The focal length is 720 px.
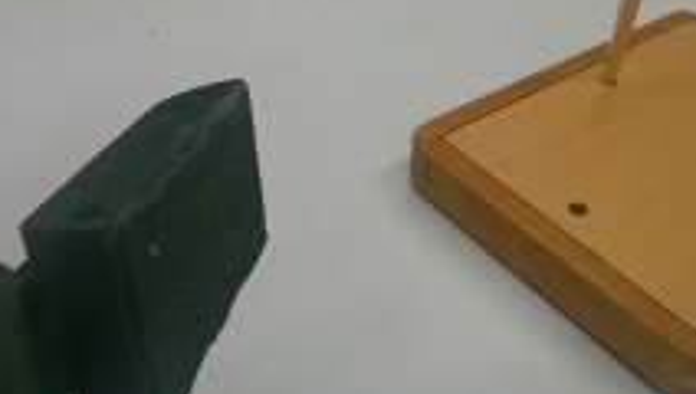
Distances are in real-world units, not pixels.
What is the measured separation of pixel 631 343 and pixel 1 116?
9.13 inches

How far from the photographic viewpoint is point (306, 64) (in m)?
0.312

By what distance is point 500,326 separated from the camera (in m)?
0.203

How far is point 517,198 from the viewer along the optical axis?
21.8 cm

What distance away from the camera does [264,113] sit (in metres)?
0.284

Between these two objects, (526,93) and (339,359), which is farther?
(526,93)

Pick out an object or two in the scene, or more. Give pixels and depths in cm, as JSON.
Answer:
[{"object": "thin peg", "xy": [625, 31], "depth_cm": 25.3}, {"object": "board", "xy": [631, 185], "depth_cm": 22.1}]

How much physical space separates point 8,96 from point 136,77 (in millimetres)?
45

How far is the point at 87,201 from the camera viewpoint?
0.075 m

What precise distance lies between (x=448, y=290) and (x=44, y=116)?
0.165m

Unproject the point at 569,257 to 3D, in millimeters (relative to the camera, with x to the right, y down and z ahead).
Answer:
(64, 18, 199)

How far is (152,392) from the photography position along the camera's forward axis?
7.9 cm

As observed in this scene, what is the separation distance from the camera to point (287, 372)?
194mm

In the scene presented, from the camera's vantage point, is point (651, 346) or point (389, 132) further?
point (389, 132)

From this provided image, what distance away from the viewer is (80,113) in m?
0.282

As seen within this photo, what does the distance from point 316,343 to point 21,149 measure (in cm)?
13.3

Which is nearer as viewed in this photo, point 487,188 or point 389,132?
point 487,188

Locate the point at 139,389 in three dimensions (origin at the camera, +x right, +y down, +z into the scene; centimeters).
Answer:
(-2.1, 1.9, 7.8)
